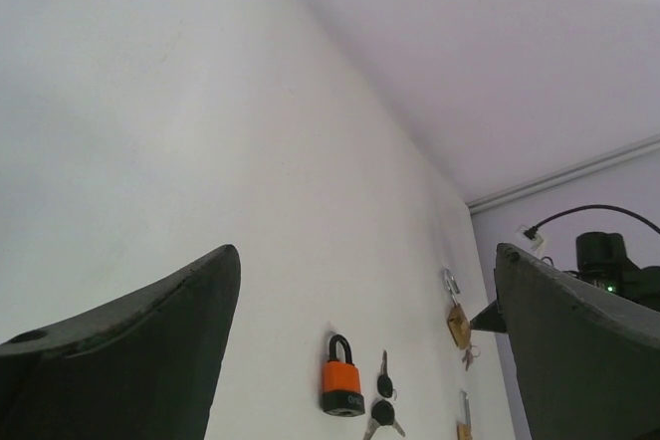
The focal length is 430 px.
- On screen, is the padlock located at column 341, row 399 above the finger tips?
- no
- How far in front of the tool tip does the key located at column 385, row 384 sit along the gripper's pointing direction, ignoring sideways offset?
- 62 mm
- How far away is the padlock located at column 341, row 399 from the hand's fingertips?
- 270 mm
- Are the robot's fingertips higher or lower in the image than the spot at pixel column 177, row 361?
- higher
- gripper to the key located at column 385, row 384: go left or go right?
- right
